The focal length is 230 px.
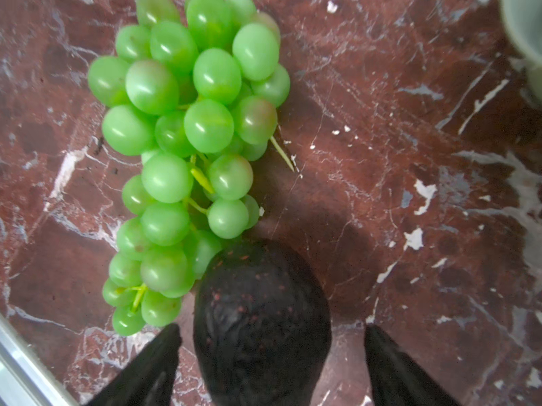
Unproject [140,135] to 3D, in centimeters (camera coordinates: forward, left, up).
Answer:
(9.0, 5.2, 2.5)

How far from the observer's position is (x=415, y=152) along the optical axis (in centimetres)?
12.1

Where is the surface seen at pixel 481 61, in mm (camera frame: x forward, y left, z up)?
(116, -105, 66)

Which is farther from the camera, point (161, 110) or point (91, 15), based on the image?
point (91, 15)

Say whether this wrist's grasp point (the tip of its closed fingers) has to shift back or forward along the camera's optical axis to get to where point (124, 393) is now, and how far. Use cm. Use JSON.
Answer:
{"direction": "back", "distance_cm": 3.3}

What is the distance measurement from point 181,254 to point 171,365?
0.04 m

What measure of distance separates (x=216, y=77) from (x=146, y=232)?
0.203 feet

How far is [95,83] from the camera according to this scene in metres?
0.09

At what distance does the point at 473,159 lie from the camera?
11.7 centimetres

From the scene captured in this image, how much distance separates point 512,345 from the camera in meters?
0.11

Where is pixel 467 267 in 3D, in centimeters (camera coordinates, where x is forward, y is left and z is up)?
(11.7, -10.0, -3.0)

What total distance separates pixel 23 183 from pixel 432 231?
0.881ft

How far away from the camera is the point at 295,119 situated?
132mm

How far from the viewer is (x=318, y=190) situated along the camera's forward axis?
0.13 m

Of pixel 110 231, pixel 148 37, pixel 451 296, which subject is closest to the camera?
pixel 148 37

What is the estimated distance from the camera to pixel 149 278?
0.09m

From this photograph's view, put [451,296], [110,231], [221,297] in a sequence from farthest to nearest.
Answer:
[110,231] → [451,296] → [221,297]

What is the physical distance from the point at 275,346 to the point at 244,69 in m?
0.09

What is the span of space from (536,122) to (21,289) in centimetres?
32.8

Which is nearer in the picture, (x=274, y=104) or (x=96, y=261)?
(x=274, y=104)

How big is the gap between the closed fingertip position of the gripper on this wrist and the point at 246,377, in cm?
2.3

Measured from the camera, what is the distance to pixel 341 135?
12.7cm

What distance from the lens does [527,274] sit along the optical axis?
11.3 cm

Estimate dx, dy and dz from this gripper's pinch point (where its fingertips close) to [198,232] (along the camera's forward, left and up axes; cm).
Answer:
(1.4, 3.2, 3.8)

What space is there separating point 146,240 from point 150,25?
88 millimetres

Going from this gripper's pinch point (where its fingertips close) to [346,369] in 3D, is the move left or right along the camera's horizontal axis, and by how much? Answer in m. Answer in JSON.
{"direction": "right", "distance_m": 0.043}

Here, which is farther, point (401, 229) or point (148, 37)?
point (401, 229)
